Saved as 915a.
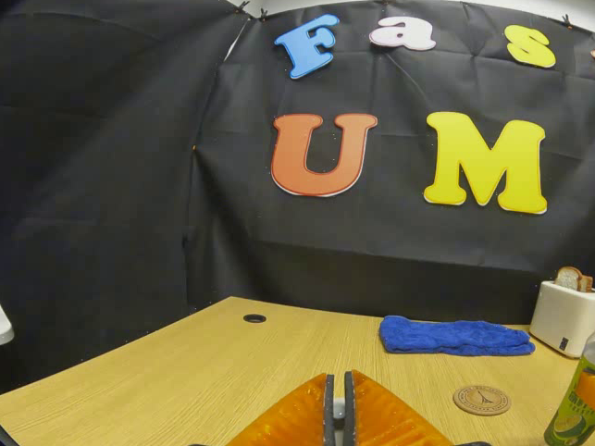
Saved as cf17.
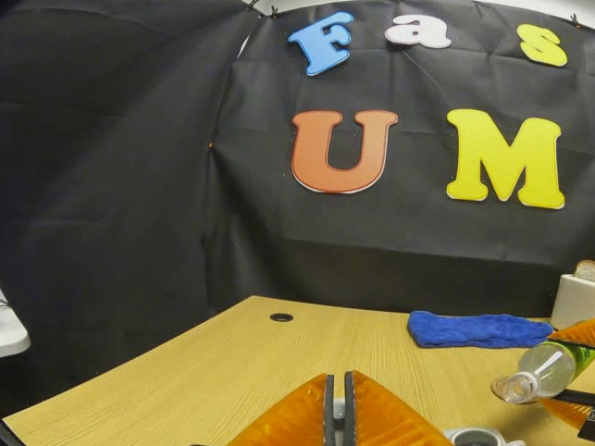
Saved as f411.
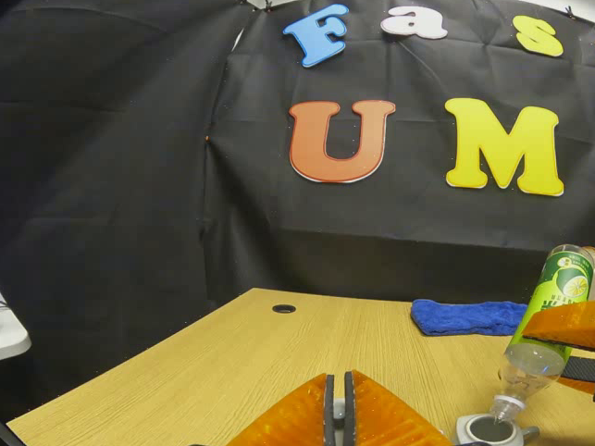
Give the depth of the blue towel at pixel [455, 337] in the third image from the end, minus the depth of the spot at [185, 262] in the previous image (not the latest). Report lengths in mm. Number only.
-348
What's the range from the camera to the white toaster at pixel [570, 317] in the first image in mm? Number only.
356
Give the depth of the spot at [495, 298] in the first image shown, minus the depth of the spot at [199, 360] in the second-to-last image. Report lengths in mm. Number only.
198
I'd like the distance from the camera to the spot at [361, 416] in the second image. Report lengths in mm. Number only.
91
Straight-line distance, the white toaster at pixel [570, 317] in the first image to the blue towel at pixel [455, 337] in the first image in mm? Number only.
258
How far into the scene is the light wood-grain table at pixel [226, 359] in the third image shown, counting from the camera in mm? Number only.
365
